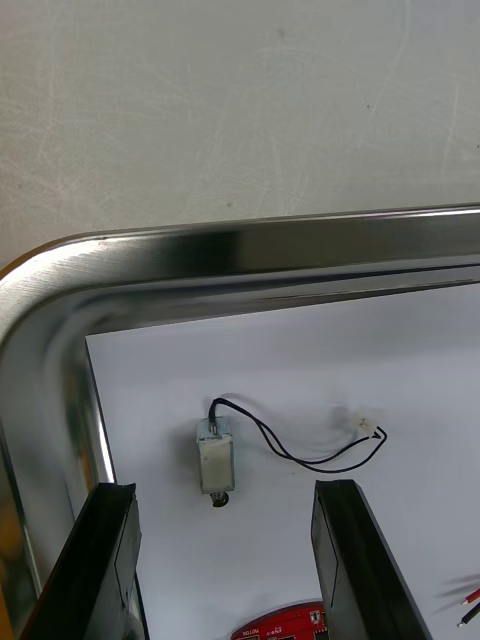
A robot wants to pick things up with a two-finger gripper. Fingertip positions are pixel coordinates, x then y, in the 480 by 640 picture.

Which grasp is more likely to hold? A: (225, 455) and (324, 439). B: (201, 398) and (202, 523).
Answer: B

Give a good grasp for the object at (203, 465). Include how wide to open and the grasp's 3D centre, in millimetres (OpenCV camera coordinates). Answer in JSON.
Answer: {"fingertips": [[165, 466], [264, 458]], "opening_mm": 33, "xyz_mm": [-5, 50, 129]}

